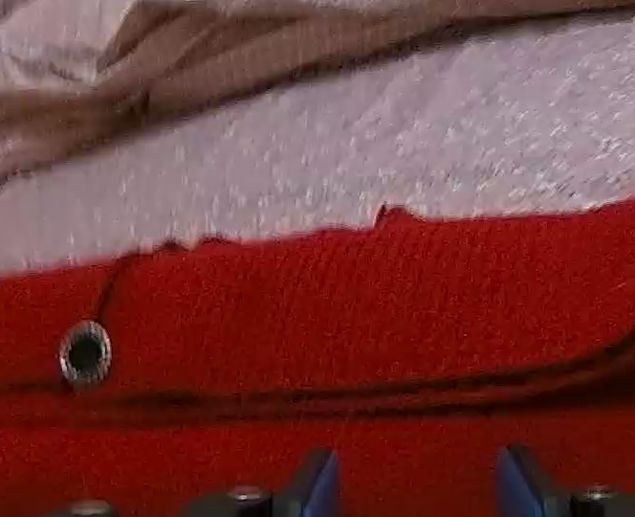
Measured from the camera, the surface at (43, 98) is 69.3 cm away.
The camera sees the surface at (409, 18) at a depth of 59.4 cm.
Measured from the camera, the surface at (353, 144) is 48.1 cm away.
In the real scene, the surface at (344, 164) and the surface at (61, 146) are separated by 39.3 cm, point to point.
From the lens, the surface at (61, 146) is about 71.6 cm away.
The camera depth at the surface at (344, 164) is 45.7 cm.
The surface at (353, 144) and the surface at (43, 98) are 38.8 cm apart.
The photo places the surface at (235, 40) at a depth of 63.1 cm.
